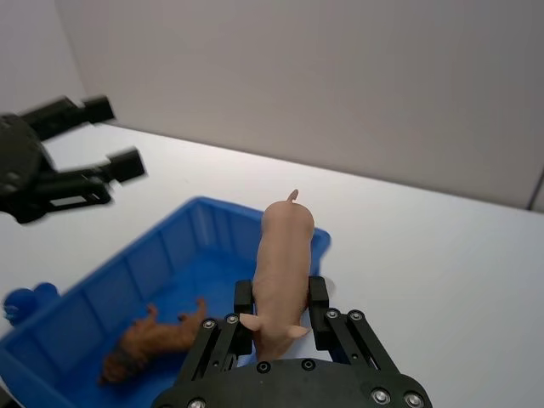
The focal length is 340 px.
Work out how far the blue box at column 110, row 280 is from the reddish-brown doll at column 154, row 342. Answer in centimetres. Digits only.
7.4
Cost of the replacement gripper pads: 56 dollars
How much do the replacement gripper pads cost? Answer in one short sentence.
The replacement gripper pads cost 56 dollars.
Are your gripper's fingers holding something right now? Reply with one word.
Yes
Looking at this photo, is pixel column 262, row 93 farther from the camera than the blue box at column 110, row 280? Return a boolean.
True
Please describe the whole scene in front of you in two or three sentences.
My black gripper is holding a pale pink toy pig near a blue plastic bin on a white surface. A brown toy animal lies in the bin, and a small blue object sits beside it on the left. Another black gripper reaches in from the upper left, and a plain pale wall is in the background.
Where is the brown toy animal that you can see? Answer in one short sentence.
The brown toy animal is in the blue bin.
